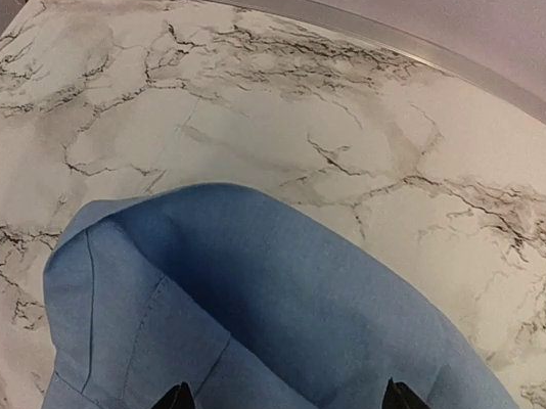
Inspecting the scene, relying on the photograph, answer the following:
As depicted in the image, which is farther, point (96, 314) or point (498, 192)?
point (498, 192)

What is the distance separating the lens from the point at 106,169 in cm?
15.8

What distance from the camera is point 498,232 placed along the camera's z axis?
14.8cm

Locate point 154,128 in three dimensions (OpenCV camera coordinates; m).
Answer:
(-0.059, -0.038, 0.163)

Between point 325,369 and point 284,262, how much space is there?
46 mm

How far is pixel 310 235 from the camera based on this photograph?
132 millimetres

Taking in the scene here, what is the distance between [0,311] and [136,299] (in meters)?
0.089

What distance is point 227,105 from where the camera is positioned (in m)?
0.166

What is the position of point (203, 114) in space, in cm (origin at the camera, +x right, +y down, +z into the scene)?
(-3.4, -4.5, 16.5)

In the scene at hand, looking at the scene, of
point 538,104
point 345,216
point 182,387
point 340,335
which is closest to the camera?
point 182,387

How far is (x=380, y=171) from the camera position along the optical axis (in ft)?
0.513

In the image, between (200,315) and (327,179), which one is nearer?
(200,315)

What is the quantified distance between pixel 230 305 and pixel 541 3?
8.74 inches

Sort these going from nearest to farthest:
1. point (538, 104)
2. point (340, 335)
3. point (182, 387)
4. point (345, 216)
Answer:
1. point (182, 387)
2. point (340, 335)
3. point (345, 216)
4. point (538, 104)

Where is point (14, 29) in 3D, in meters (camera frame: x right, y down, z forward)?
(-0.198, -0.137, 0.191)

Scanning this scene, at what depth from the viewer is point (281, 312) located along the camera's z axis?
0.130 meters

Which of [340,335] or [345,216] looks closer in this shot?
[340,335]

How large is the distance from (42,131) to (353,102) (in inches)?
6.77

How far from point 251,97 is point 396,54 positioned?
88 millimetres

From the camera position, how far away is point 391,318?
12.4 centimetres

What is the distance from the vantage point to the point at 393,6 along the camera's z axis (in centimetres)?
18.1

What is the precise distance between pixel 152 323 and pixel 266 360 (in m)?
0.049

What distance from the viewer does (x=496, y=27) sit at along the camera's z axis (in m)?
0.157
